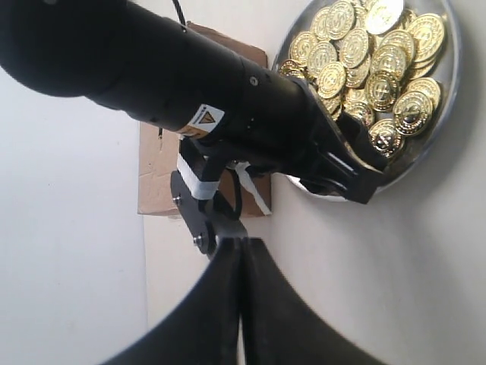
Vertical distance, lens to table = 27 cm.
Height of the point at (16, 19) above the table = 26 cm.
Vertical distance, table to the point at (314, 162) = 10 cm.
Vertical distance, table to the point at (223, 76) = 17 cm.
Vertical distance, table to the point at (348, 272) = 0 cm.
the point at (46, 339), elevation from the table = 16 cm.
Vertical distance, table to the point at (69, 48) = 24 cm.
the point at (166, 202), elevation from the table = 11 cm.
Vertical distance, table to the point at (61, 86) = 24 cm.
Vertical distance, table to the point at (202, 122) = 18 cm.
